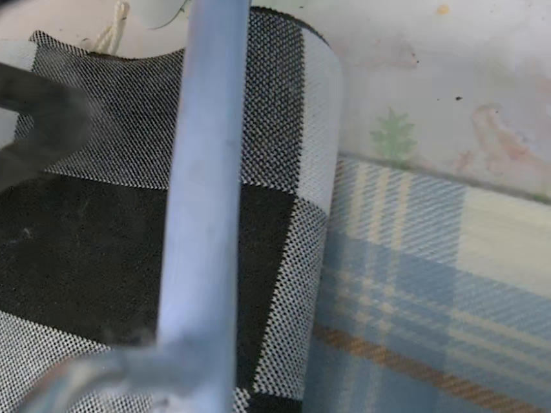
How do the spot at pixel 468,70 and the scarf at 55,260 compare, which is closer to the camera?

In the depth comparison of the spot at pixel 468,70 and the scarf at 55,260, the closer one is the scarf at 55,260.

Tell me how far into the scene the plaid cloth at 517,366 sits, measured from the camera. (in inches)

Measured from the camera, the plaid cloth at 517,366 is 8.3 inches away.

What's farther from the viewpoint: the spot at pixel 316,115 or the spot at pixel 110,257?

Of the spot at pixel 316,115 and the spot at pixel 110,257, the camera is farther from the spot at pixel 316,115.

distance camera the spot at pixel 44,268
(in inches)

The distance from the camera to the spot at pixel 44,268 comes out to 6.2 inches.

What's the length of the vector from the plaid cloth at 517,366 to the spot at pixel 316,115, in inches?

Measured in 3D, the distance from the plaid cloth at 517,366 to the spot at pixel 316,115 is 5.2 inches.

What's the distance from my viewpoint to the spot at pixel 549,230, in inches?

Along the camera's viewing axis, the spot at pixel 549,230 is 9.2 inches out.

Could you estimate how far the spot at pixel 92,308 is from the camera, in inches?

Relative to the camera, the spot at pixel 92,308 sits at a depth of 6.0 inches.

